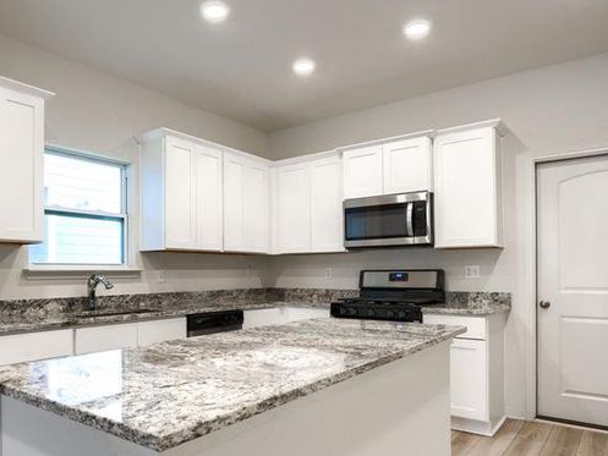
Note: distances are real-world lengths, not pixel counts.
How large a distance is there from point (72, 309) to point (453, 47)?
3.30 meters

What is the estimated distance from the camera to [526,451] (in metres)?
3.21

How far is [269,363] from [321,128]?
13.5 ft

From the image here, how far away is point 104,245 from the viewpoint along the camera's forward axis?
12.1 ft

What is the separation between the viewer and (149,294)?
13.0 ft

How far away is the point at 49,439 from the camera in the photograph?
1090mm

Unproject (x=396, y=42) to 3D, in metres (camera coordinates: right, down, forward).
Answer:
(0.60, -1.26, 3.53)

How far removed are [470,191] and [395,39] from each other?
1.28 metres

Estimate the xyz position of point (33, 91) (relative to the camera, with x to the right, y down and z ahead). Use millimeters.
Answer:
(-1631, -822, 2761)

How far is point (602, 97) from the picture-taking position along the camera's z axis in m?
3.92

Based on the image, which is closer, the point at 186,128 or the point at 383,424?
the point at 383,424

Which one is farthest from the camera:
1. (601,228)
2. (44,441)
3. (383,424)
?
(601,228)

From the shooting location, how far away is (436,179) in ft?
13.5

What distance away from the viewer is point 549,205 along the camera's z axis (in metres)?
4.05

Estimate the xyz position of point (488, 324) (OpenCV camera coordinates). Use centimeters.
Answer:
(129, 70, 357)

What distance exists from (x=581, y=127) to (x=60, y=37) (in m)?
3.79

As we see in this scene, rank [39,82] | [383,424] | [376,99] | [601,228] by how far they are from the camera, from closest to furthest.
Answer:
[383,424]
[39,82]
[601,228]
[376,99]

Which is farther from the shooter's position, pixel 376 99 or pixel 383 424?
pixel 376 99

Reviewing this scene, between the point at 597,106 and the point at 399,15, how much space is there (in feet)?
5.81

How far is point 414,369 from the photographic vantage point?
198 centimetres

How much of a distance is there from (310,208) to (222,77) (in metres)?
1.48

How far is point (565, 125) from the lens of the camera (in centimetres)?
401

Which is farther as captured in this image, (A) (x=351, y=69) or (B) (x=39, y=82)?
(A) (x=351, y=69)
